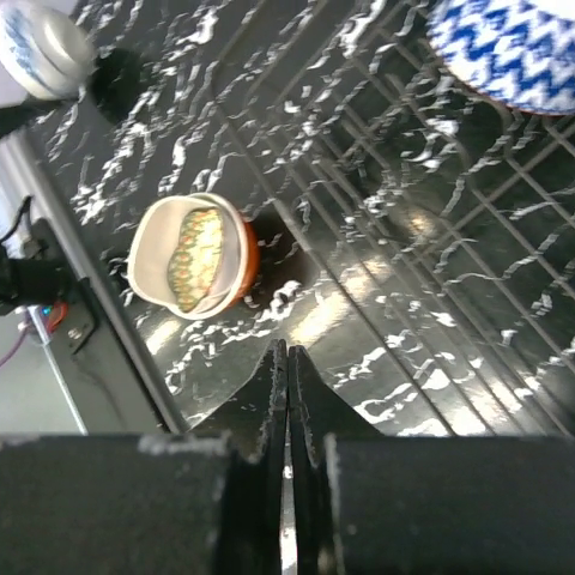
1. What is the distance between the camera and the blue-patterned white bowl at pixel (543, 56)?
Maybe 24.8 cm.
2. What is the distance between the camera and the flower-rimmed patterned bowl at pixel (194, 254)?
Maybe 45.9 cm.
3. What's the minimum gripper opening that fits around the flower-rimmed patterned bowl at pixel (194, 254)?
I'd estimate 11.3 cm.
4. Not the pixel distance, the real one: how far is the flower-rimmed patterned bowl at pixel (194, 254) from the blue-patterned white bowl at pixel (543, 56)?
Estimated: 32.5 cm.
